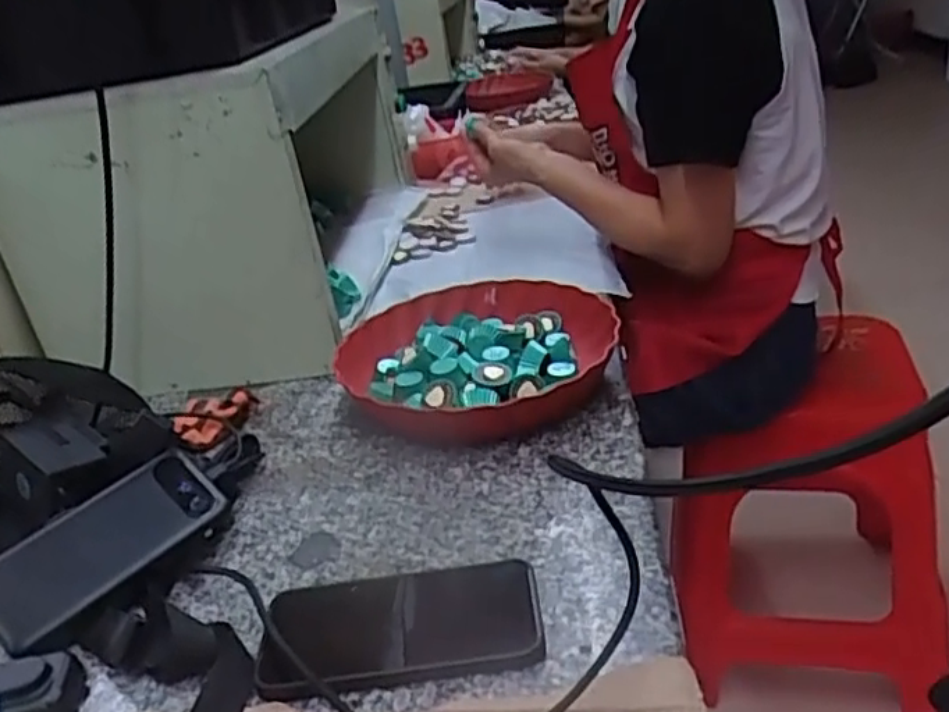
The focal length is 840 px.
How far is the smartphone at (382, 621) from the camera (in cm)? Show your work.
Edges: (257, 654), (541, 614)
Actual size across the line of sight ≈ 16.9 cm
Apparent size = sqrt((541 - 257)^2 + (654 - 614)^2) = 287 px
Distance = focal length * actual size / apparent size = 840 * 16.9 / 287 = 49.5 cm
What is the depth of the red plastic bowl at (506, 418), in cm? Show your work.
Edges: (335, 376), (618, 329)
Actual size across the line of sight ≈ 26.1 cm
Apparent size = sqrt((618 - 335)^2 + (376 - 329)^2) = 287 px
Distance = focal length * actual size / apparent size = 840 * 26.1 / 287 = 76.4 cm
